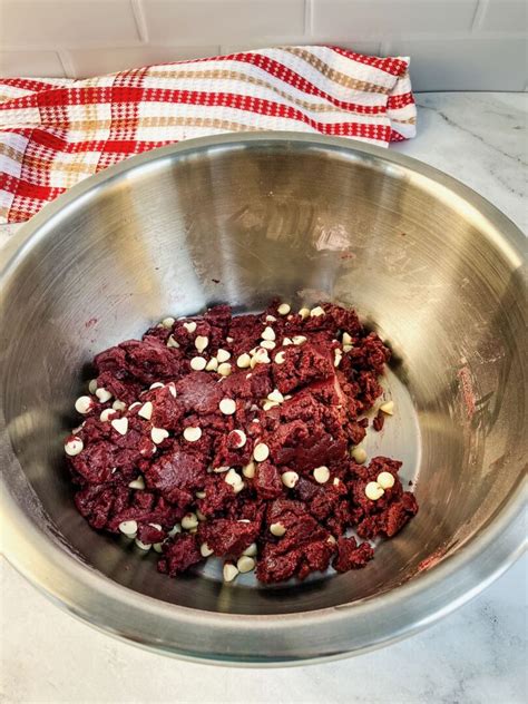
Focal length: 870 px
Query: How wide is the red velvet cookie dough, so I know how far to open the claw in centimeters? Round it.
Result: 18
